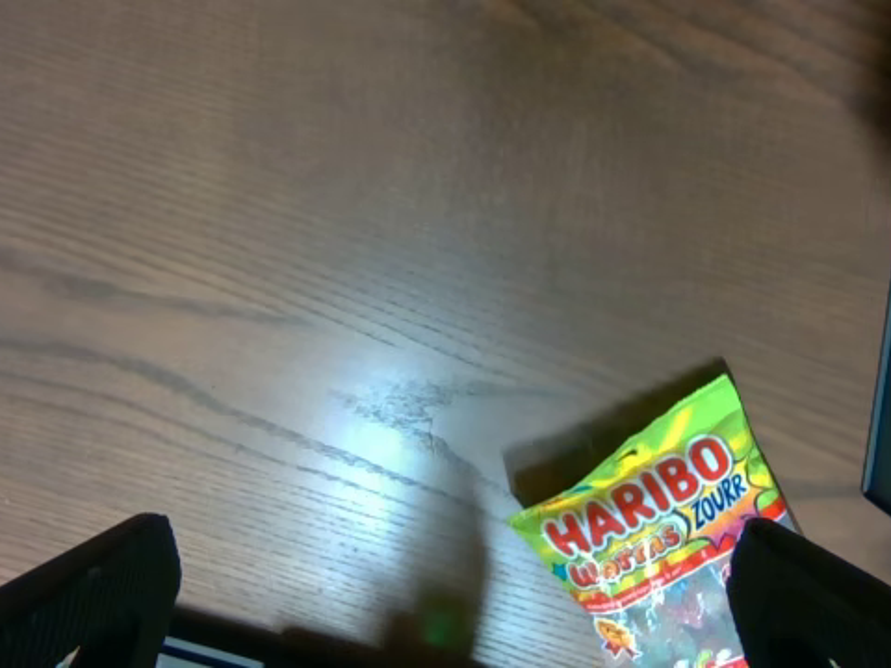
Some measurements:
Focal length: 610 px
Input: Find a Haribo bag and give the pixel.
Output: (665, 529)
